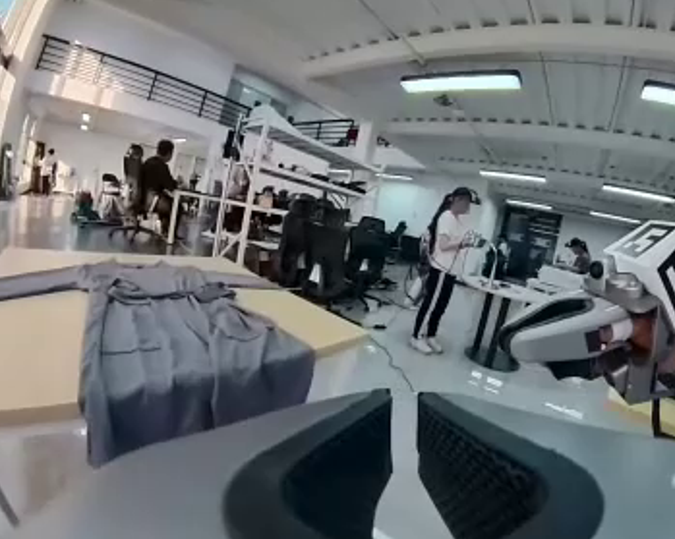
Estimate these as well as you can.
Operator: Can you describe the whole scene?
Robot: A dark two-jawed gripper points into a large indoor workspace, with a grey garment draped over a pale yellow table on the left and part of a robot arm on the right. Behind them are a white shelving rack, black office chairs and a person in a white T-shirt standing at a white table. More people are further back, under a white ceiling with long bright lights.
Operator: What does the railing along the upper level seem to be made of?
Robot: It seems to be made of dark metal.
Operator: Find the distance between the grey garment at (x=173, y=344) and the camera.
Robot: 1.9ft
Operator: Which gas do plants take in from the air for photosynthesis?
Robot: Carbon dioxide
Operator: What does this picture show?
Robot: It shows a robot gripper's view of a grey long-sleeved garment lying on a table in a large, bright workspace with people in the background.
